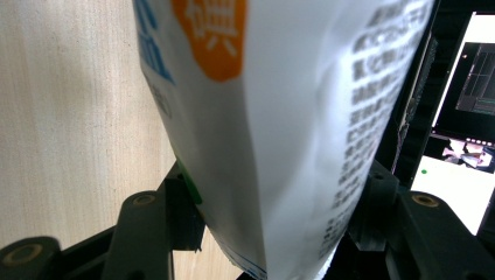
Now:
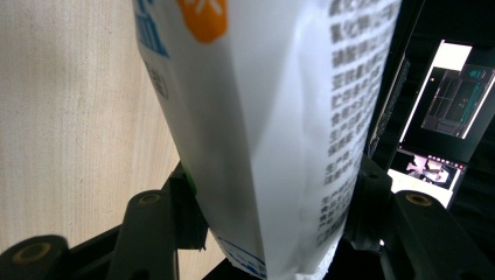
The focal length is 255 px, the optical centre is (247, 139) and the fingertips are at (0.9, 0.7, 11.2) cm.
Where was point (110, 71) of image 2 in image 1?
[132, 83]
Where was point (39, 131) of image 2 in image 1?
[72, 146]
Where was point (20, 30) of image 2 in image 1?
[49, 53]
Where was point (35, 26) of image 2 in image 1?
[61, 47]
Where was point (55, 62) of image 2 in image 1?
[81, 79]
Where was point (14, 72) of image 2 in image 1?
[47, 93]
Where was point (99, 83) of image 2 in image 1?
[123, 95]
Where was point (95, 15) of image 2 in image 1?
[114, 30]
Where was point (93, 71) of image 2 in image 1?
[117, 84]
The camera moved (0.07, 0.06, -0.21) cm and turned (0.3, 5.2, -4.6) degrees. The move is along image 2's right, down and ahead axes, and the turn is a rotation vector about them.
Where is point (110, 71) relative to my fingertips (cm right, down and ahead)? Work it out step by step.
Match in image 1: (132, 83)
Lens distortion: small
Without the rotation = (132, 83) rotated by (-0.3, -5.2, 4.6) degrees = (108, 71)
Shift in x = 108 - 110 = -2 px, too small to triangulate
Estimated depth ≈ 17.2 cm
Right of the camera = (x - centre x) × depth / focal length = (110 - 247) × 17.2 / 255 = -9.2 cm
Down from the camera = (y - centre y) × depth / focal length = (71 - 139) × 17.2 / 255 = -4.6 cm
From the fingertips = (right, down, depth) - fingertips = (-9.2, -4.6, 17.2) - (0.9, 0.7, 11.2) = (-10.1, -5.3, 6.0) cm
Would closing now pinch that exact spot? no
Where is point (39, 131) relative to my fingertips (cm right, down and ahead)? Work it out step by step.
Match in image 1: (72, 146)
Lens distortion: small
Without the rotation = (72, 146) rotated by (-0.3, -5.2, 4.6) degrees = (36, 132)
Shift in x = 36 - 39 = -3 px, too small to triangulate
Estimated depth ≈ 14.8 cm
Right of the camera = (x - centre x) × depth / focal length = (39 - 247) × 14.8 / 255 = -12.1 cm
Down from the camera = (y - centre y) × depth / focal length = (131 - 139) × 14.8 / 255 = -0.5 cm
From the fingertips = (right, down, depth) - fingertips = (-12.1, -0.5, 14.8) - (0.9, 0.7, 11.2) = (-13.0, -1.2, 3.6) cm
Would closing now pinch that exact spot? no
